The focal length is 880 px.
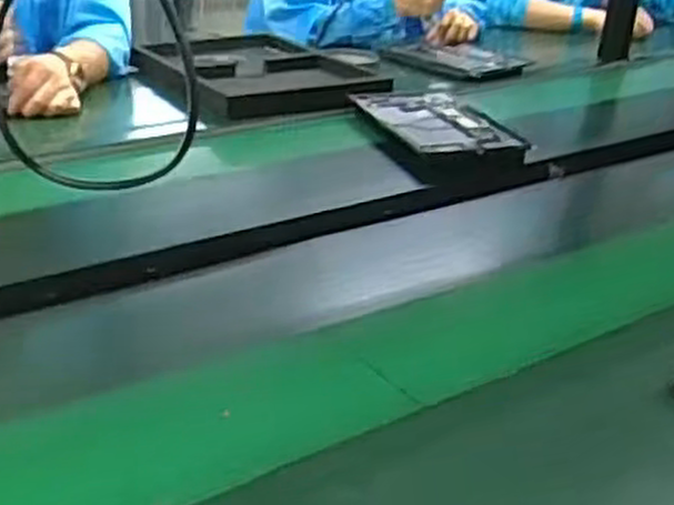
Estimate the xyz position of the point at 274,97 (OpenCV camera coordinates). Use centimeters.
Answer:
(-9.5, -23.5, 133.0)

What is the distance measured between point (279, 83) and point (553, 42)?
2.255 feet

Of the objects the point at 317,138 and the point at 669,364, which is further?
the point at 317,138

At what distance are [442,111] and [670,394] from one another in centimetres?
62.9

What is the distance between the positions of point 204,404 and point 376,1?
1103mm

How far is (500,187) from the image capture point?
1.067m

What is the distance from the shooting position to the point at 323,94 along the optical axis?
130.9 centimetres

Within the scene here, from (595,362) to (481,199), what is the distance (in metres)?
0.357

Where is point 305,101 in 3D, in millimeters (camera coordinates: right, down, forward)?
(-47, -225, 1309)

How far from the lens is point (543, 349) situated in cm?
74.5

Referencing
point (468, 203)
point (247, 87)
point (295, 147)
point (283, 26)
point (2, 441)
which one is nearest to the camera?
point (2, 441)

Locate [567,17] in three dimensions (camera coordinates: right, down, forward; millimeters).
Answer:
(445, -455, 1729)

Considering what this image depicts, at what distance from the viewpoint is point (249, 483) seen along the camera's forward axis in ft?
1.876

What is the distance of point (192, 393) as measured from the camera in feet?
2.222

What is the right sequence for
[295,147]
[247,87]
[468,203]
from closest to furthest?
[468,203]
[295,147]
[247,87]

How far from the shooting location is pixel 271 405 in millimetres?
678

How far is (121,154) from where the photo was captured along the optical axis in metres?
1.183

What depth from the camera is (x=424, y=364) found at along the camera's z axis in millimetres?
744

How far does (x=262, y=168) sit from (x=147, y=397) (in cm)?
55.7

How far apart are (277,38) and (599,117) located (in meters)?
0.590

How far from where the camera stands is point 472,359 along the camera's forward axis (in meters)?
0.745

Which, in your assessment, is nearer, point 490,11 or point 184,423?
point 184,423

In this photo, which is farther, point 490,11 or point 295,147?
point 490,11
